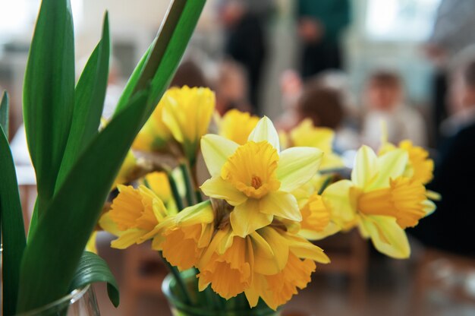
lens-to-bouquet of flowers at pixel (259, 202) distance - 590 mm
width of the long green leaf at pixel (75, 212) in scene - 30 mm
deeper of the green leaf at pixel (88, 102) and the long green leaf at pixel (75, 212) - the green leaf
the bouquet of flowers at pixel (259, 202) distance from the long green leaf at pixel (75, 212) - 135 mm
